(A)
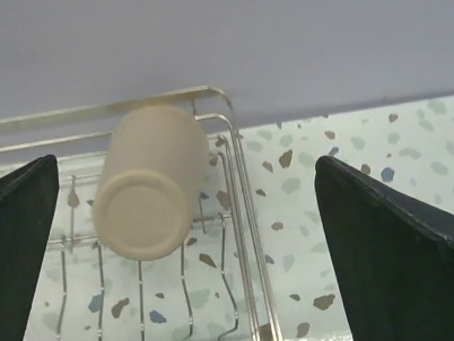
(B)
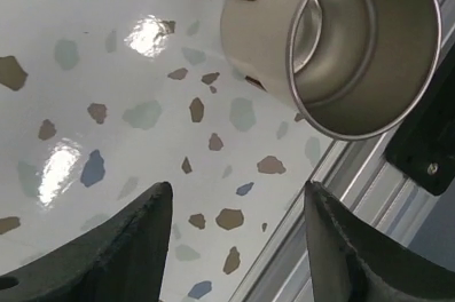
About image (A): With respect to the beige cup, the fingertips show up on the right side of the frame.
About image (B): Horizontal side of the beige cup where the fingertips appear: left
